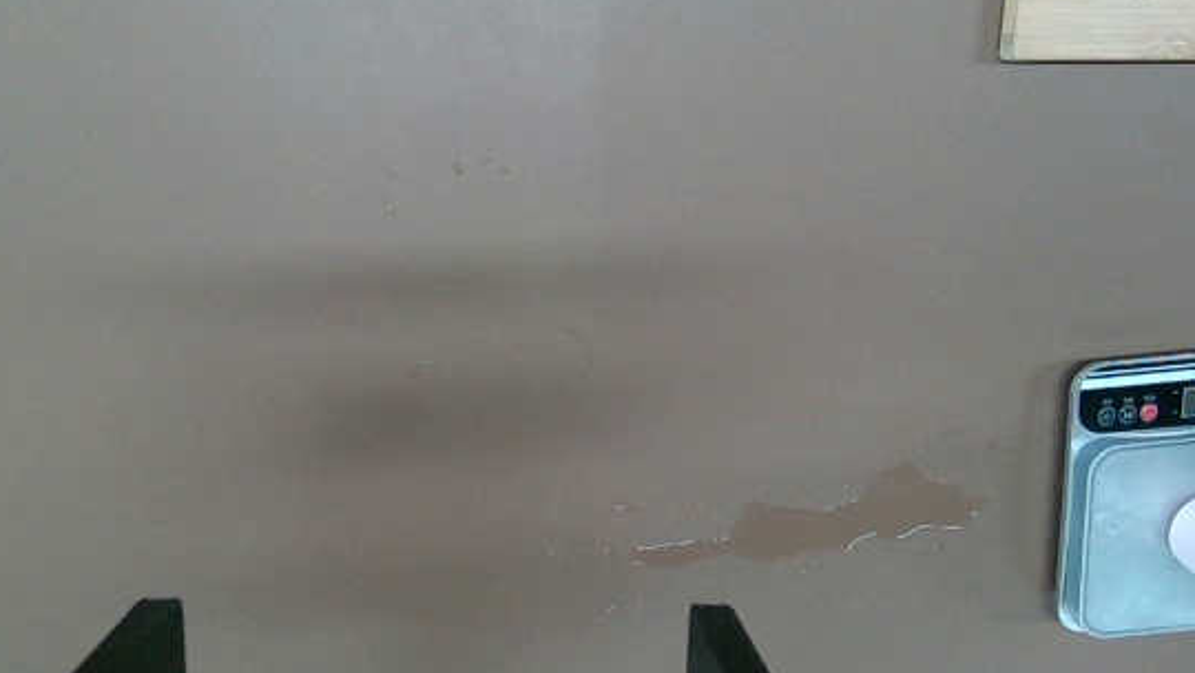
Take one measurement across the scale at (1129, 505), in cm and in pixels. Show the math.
True size ≈ 19.6 cm
Edges: (1126, 359), (1126, 634)
Size in pixels = 634 − 359 = 275 px
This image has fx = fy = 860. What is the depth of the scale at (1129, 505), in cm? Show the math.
Distance from the camera = focal length × true size ÷ size in pixels = 860 × 19.6 ÷ 275 = 61.3 cm
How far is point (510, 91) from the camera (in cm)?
52.7
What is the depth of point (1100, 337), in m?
0.58
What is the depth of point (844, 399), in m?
0.58
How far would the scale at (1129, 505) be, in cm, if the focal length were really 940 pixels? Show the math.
Distance from the camera = focal length × true size ÷ size in pixels = 940 × 19.6 ÷ 275 = 67.0 cm
